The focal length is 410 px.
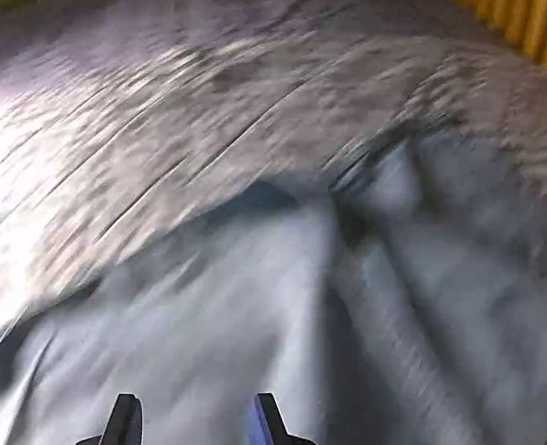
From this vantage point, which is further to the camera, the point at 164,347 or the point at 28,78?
the point at 28,78

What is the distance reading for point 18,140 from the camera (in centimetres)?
38.4

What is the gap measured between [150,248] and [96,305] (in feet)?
0.182

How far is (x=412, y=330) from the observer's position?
23.0 centimetres

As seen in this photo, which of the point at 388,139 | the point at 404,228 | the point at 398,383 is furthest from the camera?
the point at 388,139

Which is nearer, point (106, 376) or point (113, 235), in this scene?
point (106, 376)

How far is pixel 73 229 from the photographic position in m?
0.293

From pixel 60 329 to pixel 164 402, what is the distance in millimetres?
92

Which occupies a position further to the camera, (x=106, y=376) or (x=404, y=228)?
(x=404, y=228)

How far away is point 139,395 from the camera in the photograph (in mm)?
208

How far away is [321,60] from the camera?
1.468ft

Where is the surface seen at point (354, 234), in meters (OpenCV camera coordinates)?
(0.057, 0.007, 0.283)

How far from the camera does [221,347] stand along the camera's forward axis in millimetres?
228

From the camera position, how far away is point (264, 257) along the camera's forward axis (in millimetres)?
267

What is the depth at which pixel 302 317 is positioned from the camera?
236 millimetres

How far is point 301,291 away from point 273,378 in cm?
5.8

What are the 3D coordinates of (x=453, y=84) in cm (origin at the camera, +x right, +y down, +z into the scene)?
(21.3, -16.5, 42.5)

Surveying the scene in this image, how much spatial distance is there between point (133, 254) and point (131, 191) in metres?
0.065

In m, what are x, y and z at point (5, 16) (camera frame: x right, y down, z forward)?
(-0.633, -0.571, 0.785)

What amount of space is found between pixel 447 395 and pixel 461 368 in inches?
0.80

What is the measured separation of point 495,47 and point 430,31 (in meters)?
0.108

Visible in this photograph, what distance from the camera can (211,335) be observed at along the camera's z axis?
23.2 centimetres

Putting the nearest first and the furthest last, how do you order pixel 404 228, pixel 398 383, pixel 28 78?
pixel 398 383 < pixel 404 228 < pixel 28 78
